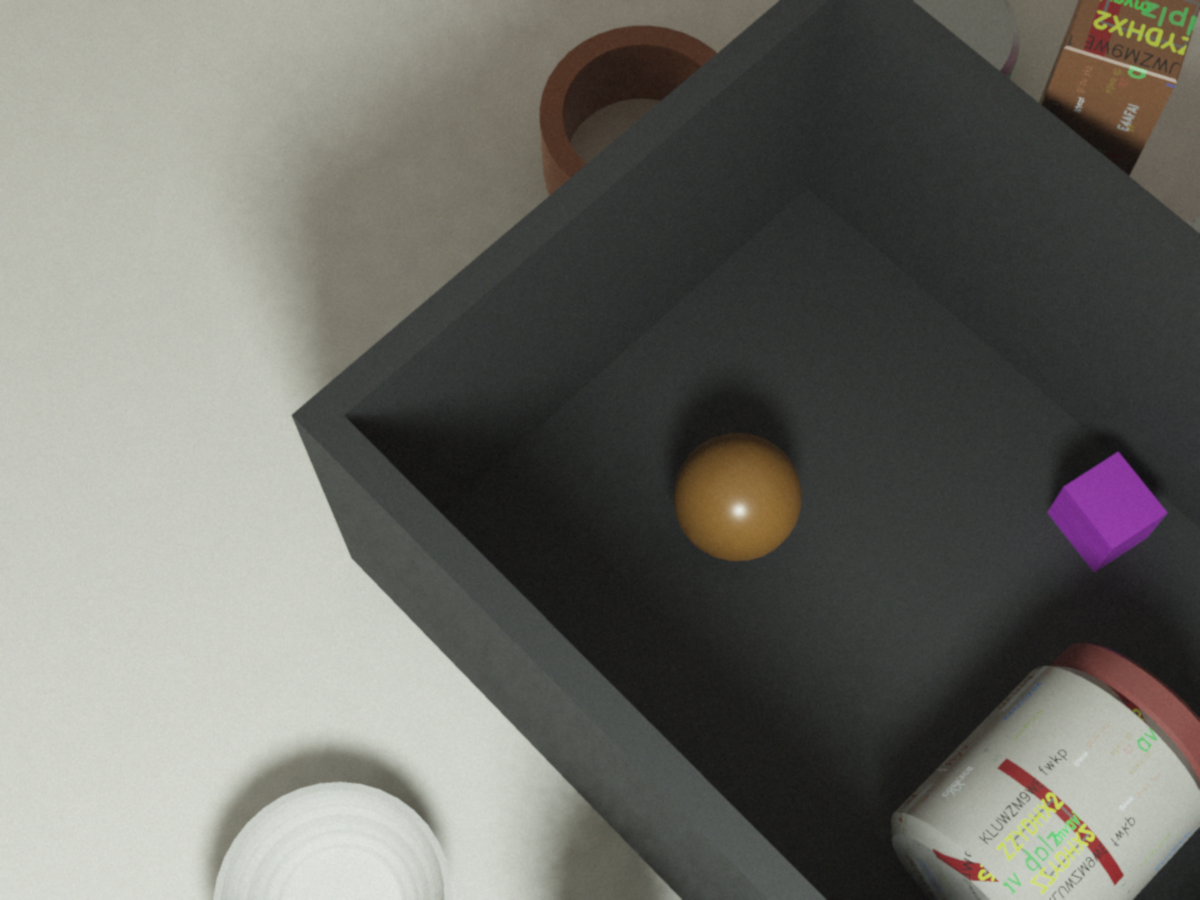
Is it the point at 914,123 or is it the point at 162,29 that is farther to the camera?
the point at 162,29

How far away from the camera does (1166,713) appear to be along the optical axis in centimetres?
73.5

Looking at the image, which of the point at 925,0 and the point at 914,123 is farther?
the point at 925,0

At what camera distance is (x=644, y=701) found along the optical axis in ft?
2.711

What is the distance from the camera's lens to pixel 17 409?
88.3cm

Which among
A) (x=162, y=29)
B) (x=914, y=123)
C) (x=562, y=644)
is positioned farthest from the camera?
(x=162, y=29)

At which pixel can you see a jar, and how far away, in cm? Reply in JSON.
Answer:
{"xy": [1060, 789], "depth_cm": 72.1}

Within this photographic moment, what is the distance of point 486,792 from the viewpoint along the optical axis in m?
0.815

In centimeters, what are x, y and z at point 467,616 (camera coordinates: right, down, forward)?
(-5.0, 6.3, 70.8)

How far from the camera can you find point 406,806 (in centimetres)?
78.0

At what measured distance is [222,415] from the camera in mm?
881

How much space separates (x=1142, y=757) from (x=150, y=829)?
1.363 feet

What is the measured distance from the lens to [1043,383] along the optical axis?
2.862ft

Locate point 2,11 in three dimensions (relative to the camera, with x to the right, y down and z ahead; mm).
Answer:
(-307, -226, 965)

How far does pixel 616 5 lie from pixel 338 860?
45.1 centimetres

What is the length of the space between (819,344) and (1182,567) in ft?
0.637

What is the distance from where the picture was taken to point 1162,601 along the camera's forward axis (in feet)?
2.760

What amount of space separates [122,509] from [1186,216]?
1.734 feet
